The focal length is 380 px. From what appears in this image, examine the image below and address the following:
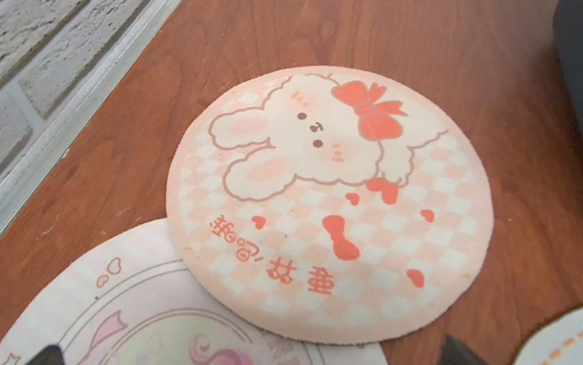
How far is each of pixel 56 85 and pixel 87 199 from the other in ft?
0.463

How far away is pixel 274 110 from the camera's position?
247 mm

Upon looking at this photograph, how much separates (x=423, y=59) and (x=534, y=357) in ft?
0.605

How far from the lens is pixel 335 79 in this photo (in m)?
0.263

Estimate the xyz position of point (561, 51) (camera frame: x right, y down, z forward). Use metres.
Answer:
(0.169, -0.079, 0.247)

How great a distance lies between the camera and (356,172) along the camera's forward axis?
21.6cm

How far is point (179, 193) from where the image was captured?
0.692 feet

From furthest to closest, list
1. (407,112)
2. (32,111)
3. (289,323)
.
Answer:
(32,111), (407,112), (289,323)

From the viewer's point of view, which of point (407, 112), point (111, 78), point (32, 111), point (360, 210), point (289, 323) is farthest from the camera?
point (111, 78)

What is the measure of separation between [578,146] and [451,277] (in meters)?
0.117

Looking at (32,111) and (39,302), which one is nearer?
(39,302)

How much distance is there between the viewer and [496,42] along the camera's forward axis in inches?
11.24

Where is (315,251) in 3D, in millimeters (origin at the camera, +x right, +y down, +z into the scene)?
(11, 30, 190)

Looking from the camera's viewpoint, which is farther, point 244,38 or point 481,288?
point 244,38

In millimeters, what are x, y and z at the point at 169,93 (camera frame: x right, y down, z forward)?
(-92, -63, 269)

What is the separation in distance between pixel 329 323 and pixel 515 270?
0.089 m

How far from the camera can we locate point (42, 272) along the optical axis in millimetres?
190

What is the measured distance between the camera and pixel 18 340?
170 mm

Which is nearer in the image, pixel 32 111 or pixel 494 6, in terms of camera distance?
pixel 32 111

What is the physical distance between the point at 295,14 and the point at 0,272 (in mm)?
274

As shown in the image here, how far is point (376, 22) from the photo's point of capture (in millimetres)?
308

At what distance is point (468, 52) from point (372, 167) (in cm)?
13.2

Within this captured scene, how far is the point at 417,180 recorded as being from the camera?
0.213 m
